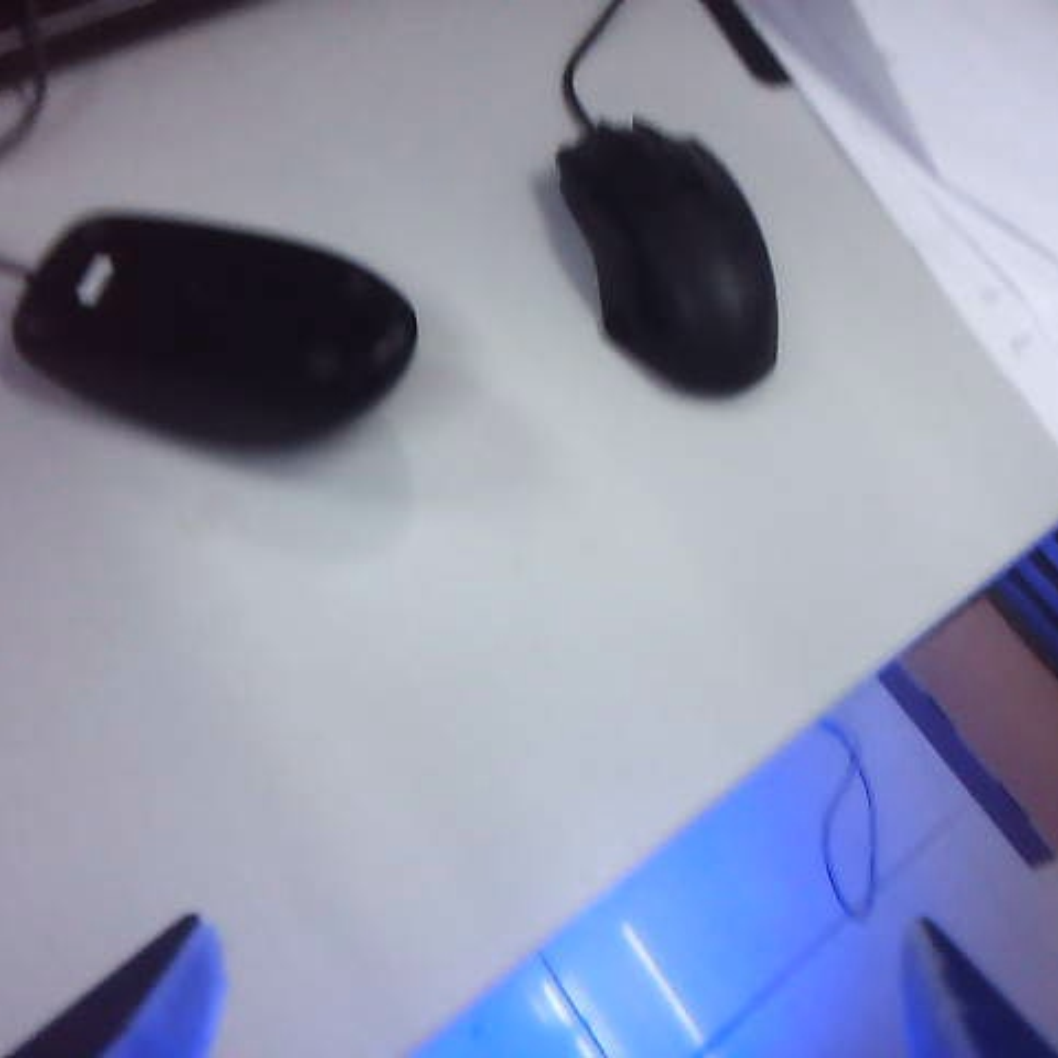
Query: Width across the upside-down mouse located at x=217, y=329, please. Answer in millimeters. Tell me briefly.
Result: roughly 63 mm
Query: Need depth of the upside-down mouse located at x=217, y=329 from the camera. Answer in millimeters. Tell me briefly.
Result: 272 mm, roughly.
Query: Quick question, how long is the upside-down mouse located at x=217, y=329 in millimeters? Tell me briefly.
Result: Around 105 mm, longest side.
